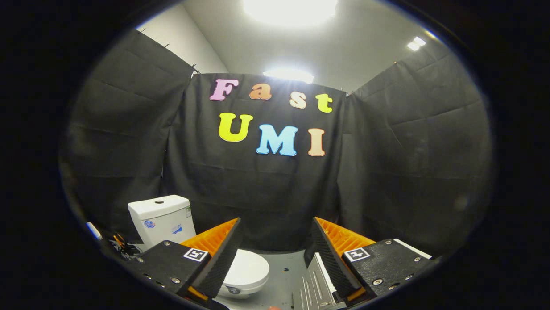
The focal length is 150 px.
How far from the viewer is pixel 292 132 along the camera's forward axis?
128.3 cm

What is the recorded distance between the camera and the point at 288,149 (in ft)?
4.084

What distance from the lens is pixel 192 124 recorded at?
121.1 cm

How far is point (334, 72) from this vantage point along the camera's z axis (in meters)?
2.340

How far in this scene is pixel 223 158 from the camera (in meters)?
1.222

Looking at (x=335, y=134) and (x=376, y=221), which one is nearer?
(x=376, y=221)

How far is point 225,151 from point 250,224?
763 millimetres

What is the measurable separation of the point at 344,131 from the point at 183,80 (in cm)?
183.4

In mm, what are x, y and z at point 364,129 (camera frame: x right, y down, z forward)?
(697, -233, 976)

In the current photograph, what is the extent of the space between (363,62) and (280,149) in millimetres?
2533

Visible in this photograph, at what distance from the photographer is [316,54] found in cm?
199.1

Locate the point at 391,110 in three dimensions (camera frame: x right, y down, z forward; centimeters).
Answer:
(79.6, -36.2, 72.6)

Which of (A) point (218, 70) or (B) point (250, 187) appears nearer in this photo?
(B) point (250, 187)

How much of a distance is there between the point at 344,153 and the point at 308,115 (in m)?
0.532

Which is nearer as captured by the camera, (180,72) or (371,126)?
(371,126)

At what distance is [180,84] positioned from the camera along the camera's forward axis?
1.178 meters

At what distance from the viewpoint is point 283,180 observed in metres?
1.179

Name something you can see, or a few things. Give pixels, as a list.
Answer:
- white lid [249,269]
